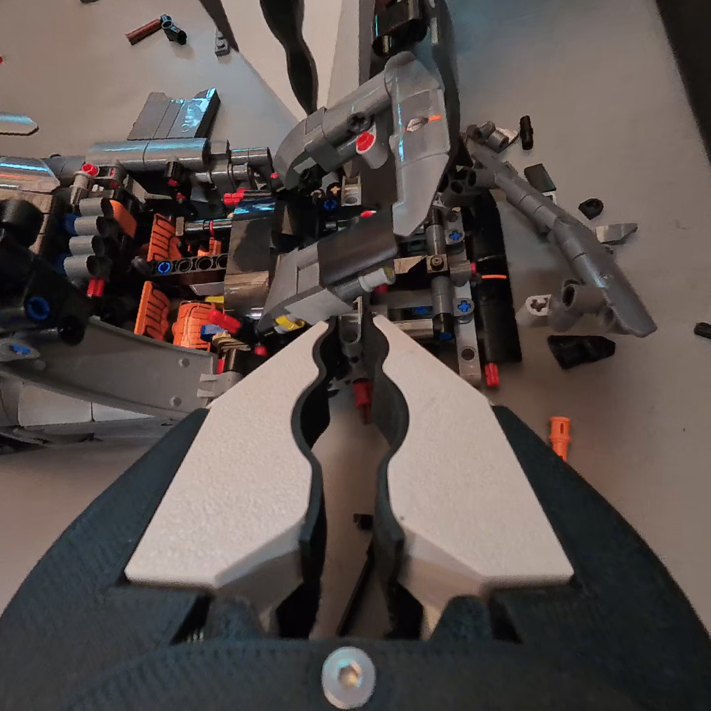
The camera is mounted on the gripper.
Of the surface at (380, 597) and the surface at (3, 80), which has the smaller depth?
=> the surface at (380, 597)
Guess how far the surface at (151, 226) is from the lens. Measure in centimetres. Round it.
=> 18 cm
How much distance lies between the surface at (3, 80) and the surface at (187, 452), point to point? Measure in centimetres. Round it.
=> 35 cm
What distance is there between the surface at (42, 487) and the surface at (380, 597)? Measure in centimetres. Round it.
=> 14 cm
Tell me the distance between the camera and the surface at (191, 248). Measure in centimetres. Round it.
=> 18 cm
